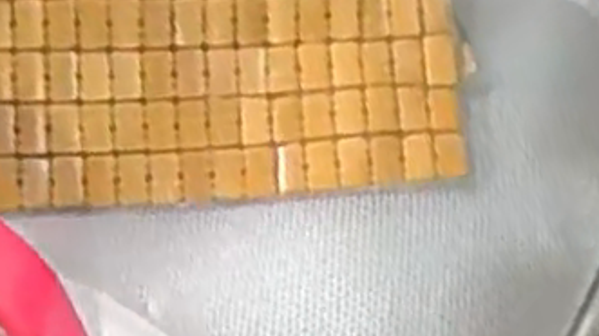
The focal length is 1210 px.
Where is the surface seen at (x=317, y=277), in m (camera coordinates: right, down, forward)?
(0.010, 0.061, 0.673)

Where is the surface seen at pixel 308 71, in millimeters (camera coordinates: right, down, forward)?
(5, -58, 725)

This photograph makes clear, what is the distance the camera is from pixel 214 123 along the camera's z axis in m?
0.717

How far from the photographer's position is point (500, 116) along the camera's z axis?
0.713 m

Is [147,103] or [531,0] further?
[531,0]

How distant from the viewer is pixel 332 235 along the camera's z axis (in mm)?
689

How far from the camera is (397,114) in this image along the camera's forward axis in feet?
2.343

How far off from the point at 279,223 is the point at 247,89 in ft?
0.283

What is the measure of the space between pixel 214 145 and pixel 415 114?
119 mm

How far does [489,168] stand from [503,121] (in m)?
0.031

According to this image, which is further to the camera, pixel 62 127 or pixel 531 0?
pixel 531 0

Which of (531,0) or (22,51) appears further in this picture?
(531,0)

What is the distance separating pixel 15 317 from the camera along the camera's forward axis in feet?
1.743

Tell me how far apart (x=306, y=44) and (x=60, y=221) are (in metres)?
0.180

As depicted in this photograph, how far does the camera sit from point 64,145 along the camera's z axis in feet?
2.279

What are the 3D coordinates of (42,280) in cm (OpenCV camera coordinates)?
(-11.6, 5.1, 54.4)

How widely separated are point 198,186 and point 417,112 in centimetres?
13.5

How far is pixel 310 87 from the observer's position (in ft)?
2.365

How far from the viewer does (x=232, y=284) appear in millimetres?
670

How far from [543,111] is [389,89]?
9.4cm

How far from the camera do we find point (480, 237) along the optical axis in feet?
2.257
